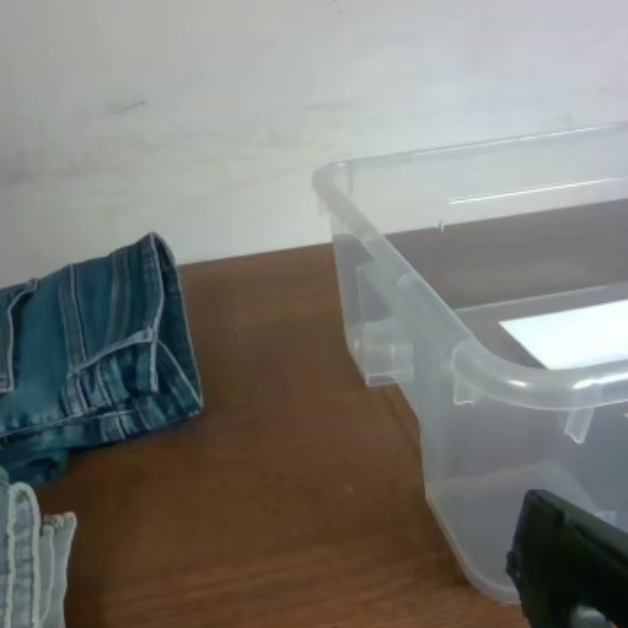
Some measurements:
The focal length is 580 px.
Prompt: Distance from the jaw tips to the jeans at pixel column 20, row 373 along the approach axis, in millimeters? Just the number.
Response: 280

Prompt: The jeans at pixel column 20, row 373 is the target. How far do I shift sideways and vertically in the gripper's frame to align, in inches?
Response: 6.2 to the left, 5.6 down

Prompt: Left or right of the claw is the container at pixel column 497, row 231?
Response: right

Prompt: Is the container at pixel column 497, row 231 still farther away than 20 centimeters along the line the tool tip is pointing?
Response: Yes

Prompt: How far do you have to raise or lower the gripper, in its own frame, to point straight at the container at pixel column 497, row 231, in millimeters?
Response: 60 down

